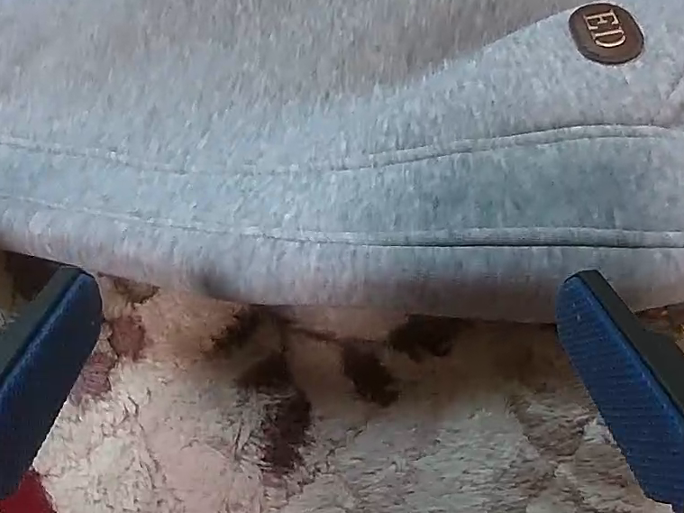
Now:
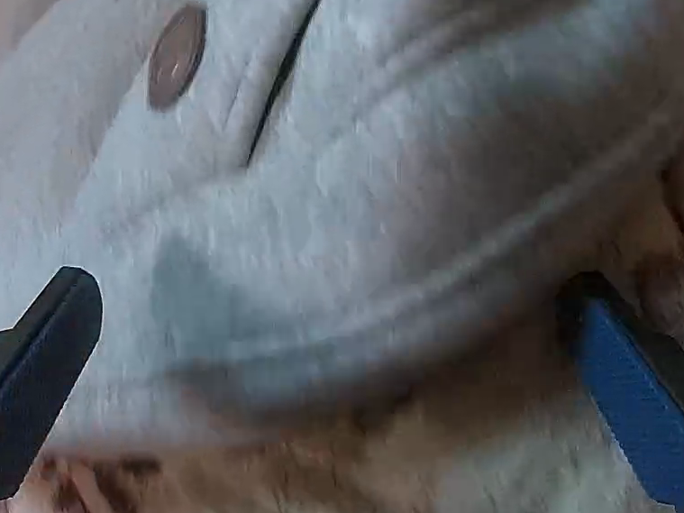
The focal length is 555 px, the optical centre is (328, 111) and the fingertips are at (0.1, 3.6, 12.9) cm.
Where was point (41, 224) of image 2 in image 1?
[292, 91]
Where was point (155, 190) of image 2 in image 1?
[592, 112]
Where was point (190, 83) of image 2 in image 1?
[636, 58]
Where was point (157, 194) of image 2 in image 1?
[592, 115]
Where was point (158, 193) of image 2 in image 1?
[594, 115]
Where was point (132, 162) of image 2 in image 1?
[563, 84]
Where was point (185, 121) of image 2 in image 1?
[634, 80]
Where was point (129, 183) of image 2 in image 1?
[552, 98]
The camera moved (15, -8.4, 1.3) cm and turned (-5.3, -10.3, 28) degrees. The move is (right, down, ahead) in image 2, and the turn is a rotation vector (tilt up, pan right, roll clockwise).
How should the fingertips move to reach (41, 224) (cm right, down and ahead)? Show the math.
In image 1: (292, 91)
Lens distortion: too large to triangulate
Depth ≈ 22.5 cm
Right of the camera ≈ -13.1 cm
Down from the camera ≈ 5.1 cm
From the fingertips = (right, down, depth) − fingertips = (-13.1, 5.1, 22.5) − (0.1, 3.6, 12.9) = (-13.2, 1.5, 9.6) cm
Between the fingers? no
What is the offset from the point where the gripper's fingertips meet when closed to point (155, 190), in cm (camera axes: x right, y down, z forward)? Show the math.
In image 1: (592, 112)
Lens distortion: significant, but it mostly cancels in the depth
Corrected for the turn = (592, 112) rotated by (5.3, 10.3, -28) degrees = (680, -106)
Shift in x = 680 − 155 = 525 px
Pixels from centre = 680 − 328 = 352 px
Depth = (focal length × move right − pixels from centre × move ahead) / shift = (555 × 15 − 352 × 1.3) / 525 = (8325 − 457.6) / 525 = 7867.4 / 525 = 15.0 cm
Right of the camera ≈ -4.9 cm
Down from the camera ≈ 2.2 cm
From the fingertips = (right, down, depth) − fingertips = (-4.9, 2.2, 15.0) − (0.1, 3.6, 12.9) = (-5.0, -1.4, 2.1) cm
Between the fingers? no
